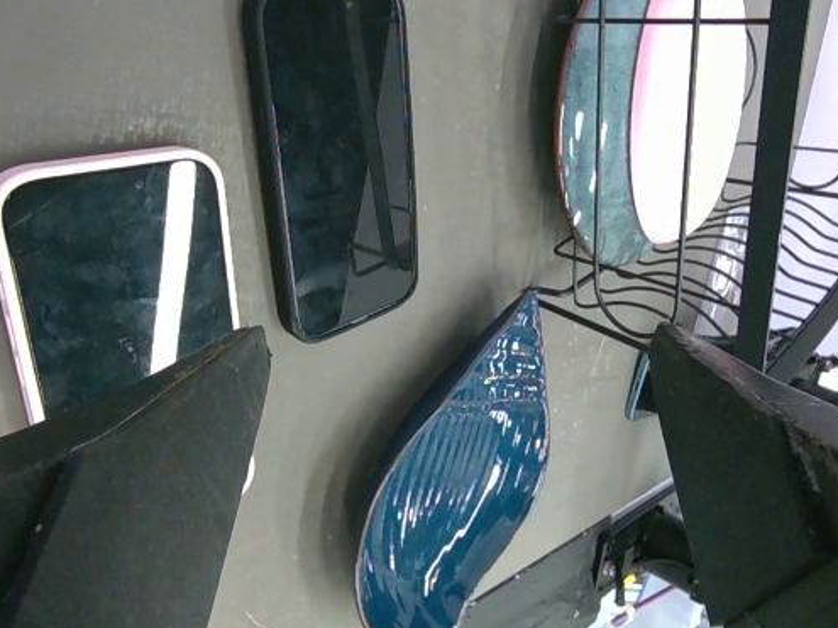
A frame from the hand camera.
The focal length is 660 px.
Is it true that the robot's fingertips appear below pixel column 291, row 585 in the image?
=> No.
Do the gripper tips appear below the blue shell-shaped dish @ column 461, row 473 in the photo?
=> No.
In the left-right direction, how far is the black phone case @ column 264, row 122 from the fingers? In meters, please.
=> Probably 0.074m to the left.
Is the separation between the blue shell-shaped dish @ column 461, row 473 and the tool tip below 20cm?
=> no
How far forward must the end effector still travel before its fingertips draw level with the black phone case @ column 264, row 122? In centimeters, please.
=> Still 12.0cm.
